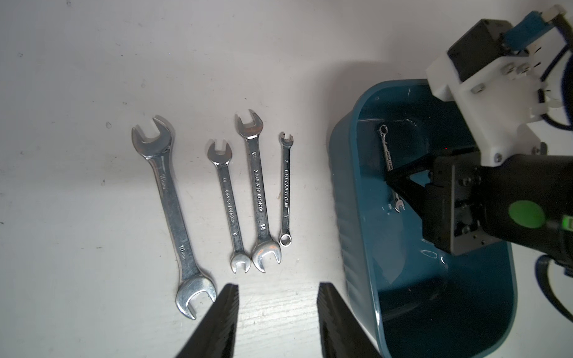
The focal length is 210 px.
the spot at pixel (59, 168) depth estimate	17.0 centimetres
the spot at pixel (486, 316)-the table at pixel (82, 88) closer to camera	the table at pixel (82, 88)
viewer distance to the laid-out wrenches at pixel (256, 190)	21.3 centimetres
the spot at pixel (493, 48) distance to camera	13.4 centimetres
the spot at pixel (460, 174) depth from viewpoint	14.9 centimetres
spatial distance the table at pixel (82, 88) to the laid-out wrenches at pixel (256, 190)	17.7 centimetres
the spot at pixel (250, 153) range from camera	21.4 centimetres
